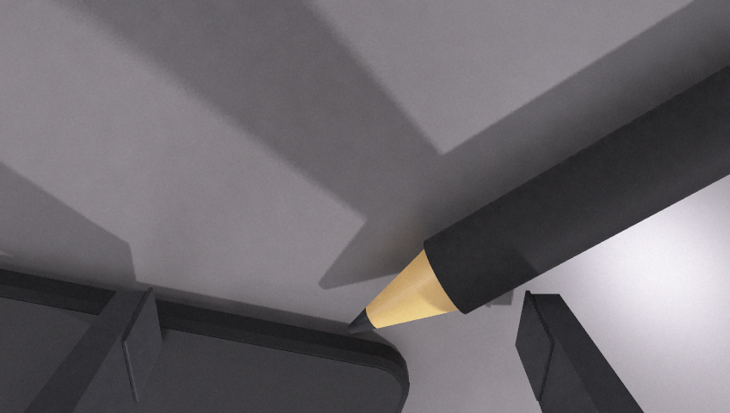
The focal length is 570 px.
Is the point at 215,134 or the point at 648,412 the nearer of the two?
the point at 215,134

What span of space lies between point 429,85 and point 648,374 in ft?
0.317

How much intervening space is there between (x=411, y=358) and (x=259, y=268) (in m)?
0.045

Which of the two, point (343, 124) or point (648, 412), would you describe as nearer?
point (343, 124)

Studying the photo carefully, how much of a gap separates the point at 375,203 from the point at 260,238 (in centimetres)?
2.7

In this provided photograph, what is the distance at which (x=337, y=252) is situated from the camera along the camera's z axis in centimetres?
12.7

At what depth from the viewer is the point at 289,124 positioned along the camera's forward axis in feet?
0.372

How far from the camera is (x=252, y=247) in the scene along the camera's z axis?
126 mm

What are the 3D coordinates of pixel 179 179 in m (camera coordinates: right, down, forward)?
(-0.039, -0.006, 0.118)

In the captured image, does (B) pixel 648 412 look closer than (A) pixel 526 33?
No

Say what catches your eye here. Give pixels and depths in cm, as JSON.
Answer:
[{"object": "phone", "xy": [198, 356], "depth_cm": 13.0}, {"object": "marker", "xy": [566, 208], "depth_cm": 10.5}]

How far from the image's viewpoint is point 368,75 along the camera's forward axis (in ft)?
0.358

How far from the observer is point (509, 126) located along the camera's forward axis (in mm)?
115

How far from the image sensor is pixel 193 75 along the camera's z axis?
109mm

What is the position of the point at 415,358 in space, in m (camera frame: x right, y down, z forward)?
(0.013, 0.038, 0.142)

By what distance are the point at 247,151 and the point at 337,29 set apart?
0.100 ft

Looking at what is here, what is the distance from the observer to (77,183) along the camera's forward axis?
0.118 metres

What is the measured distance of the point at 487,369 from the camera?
0.472 ft
